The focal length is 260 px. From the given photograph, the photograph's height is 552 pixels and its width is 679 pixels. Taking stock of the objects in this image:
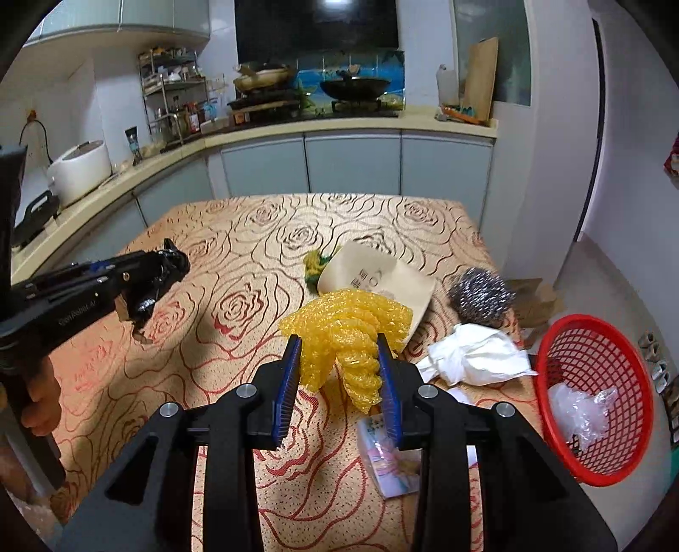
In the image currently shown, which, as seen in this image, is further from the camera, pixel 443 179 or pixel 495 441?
pixel 443 179

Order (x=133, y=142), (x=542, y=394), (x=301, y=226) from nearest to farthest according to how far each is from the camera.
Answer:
(x=542, y=394) → (x=301, y=226) → (x=133, y=142)

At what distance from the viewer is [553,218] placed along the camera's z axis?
68.1cm

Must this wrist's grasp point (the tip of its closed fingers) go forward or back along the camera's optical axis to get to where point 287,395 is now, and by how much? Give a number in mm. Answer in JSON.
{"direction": "back", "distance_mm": 49}

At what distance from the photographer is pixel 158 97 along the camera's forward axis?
857mm

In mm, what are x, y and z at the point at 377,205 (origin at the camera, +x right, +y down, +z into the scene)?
(68, -124, 429)

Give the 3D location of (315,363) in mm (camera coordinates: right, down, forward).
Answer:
(-10, 40, 119)

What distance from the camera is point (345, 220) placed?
39.5 centimetres

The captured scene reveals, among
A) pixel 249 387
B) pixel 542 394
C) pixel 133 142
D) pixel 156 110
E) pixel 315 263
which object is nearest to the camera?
pixel 249 387

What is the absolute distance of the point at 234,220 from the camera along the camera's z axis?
43.1 cm

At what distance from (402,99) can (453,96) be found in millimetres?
292

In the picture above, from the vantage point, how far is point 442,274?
10.94 inches

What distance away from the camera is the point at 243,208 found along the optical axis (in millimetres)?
471

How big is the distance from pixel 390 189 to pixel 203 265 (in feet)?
2.734

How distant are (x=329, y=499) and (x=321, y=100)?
1586 millimetres

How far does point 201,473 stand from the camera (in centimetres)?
12.8

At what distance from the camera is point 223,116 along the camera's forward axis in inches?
44.74

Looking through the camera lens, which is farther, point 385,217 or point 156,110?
point 156,110

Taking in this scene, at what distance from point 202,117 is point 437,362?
5.045ft

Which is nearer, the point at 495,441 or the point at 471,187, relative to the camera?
the point at 495,441

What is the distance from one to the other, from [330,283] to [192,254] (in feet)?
0.899

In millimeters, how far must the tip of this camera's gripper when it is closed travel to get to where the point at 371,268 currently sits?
93

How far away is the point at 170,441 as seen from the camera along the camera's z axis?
4.9 centimetres

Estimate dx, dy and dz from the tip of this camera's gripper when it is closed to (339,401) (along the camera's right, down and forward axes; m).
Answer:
(0.000, 0.053, 0.049)

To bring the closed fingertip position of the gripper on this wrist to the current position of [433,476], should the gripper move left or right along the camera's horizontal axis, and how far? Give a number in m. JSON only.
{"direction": "right", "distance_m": 0.021}

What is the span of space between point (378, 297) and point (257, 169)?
1012mm

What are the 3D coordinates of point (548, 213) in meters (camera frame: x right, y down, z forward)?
(0.739, -0.230, 0.673)
